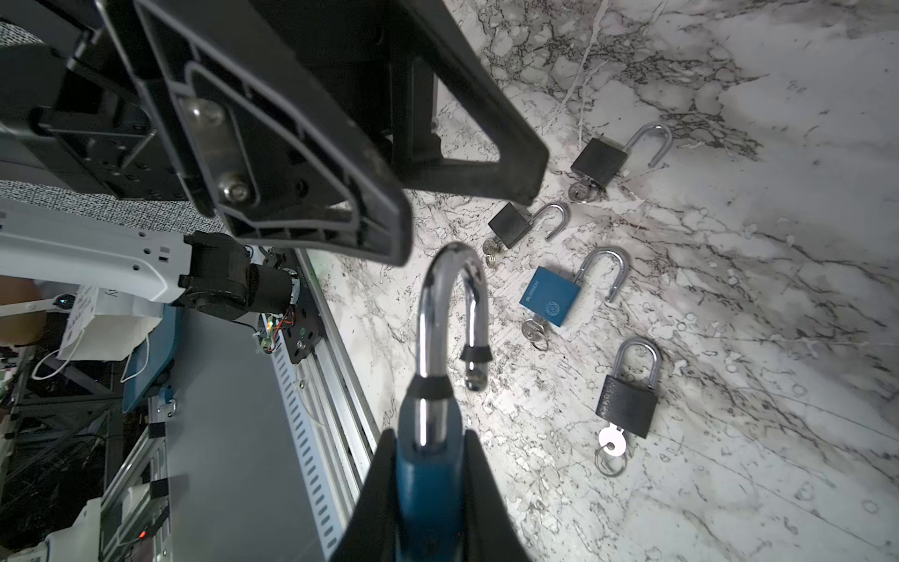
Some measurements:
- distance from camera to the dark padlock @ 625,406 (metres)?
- 0.212 metres or so.
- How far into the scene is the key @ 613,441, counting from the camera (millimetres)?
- It's 219 millimetres away.
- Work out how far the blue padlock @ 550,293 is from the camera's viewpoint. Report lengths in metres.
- Around 0.254 metres.
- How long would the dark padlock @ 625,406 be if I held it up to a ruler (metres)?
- around 0.060 metres
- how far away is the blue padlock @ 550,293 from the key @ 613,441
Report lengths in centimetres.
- The distance is about 10.5 centimetres.
